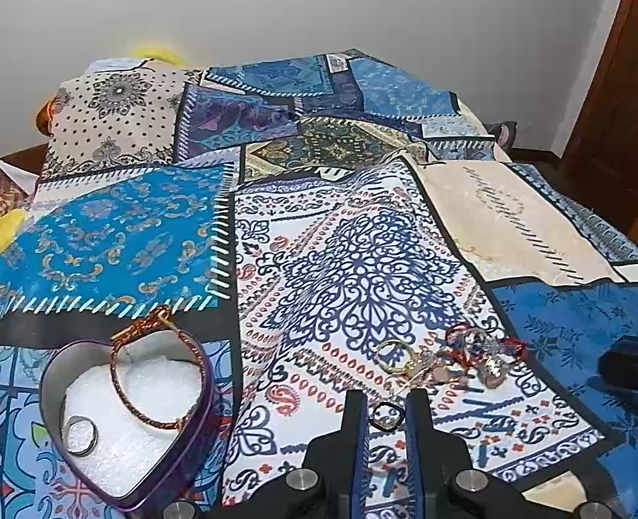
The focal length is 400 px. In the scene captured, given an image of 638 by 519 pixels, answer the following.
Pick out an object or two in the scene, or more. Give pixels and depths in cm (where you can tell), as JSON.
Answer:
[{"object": "busy bedspread", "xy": [362, 273], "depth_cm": 23.6}, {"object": "small ring", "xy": [386, 415]}, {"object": "heart-shaped box", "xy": [127, 423], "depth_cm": 17.2}]

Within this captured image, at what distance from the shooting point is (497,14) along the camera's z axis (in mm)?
1424

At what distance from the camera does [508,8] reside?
55.41 inches

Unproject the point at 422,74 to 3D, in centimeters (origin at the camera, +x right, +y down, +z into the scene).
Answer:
(41.7, -81.3, 158.0)

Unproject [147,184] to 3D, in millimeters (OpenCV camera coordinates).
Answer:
(-187, -84, 404)

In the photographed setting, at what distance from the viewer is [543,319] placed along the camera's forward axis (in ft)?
0.706

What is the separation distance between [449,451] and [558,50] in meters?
2.214

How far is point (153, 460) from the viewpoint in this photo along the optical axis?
154mm

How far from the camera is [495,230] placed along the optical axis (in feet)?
1.085

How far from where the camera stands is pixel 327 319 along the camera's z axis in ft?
0.692

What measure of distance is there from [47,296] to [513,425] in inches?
12.08

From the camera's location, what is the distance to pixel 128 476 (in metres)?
0.145

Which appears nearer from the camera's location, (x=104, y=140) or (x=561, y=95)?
(x=104, y=140)

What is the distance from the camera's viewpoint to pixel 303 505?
0.070 m

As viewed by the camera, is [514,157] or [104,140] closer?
[104,140]

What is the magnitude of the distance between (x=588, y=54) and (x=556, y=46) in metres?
0.270

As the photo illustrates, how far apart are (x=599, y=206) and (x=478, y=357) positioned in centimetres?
203.9

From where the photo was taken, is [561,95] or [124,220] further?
[561,95]
